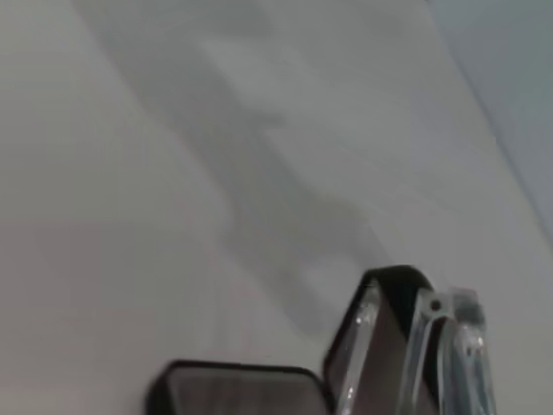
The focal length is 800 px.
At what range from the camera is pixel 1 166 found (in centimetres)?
28.9

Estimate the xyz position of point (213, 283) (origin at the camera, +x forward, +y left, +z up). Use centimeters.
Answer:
(31.1, 2.4, -3.0)

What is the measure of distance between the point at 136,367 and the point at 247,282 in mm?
72

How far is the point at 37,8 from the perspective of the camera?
0.371m

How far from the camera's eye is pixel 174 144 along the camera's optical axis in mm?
358

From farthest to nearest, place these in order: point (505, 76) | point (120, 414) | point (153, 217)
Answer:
point (505, 76), point (153, 217), point (120, 414)

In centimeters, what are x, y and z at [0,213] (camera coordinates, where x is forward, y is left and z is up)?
(27.4, 9.5, -0.2)

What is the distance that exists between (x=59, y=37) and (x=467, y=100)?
1.099ft

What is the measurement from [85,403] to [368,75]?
342 mm

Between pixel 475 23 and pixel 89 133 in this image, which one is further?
pixel 475 23

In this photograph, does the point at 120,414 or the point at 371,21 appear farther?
the point at 371,21

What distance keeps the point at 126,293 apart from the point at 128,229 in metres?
0.031

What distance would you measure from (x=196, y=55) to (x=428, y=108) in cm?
19.3

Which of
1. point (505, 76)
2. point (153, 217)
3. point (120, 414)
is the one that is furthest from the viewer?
point (505, 76)

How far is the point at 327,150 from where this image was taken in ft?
1.418

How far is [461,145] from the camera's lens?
54.1 centimetres

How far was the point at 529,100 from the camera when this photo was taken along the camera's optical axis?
563mm

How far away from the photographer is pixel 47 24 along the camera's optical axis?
1.198 feet

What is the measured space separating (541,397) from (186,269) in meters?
0.194

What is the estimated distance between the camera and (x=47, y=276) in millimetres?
267

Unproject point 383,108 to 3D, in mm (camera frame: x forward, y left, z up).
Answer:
(508, -67, 62)

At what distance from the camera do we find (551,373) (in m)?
0.413
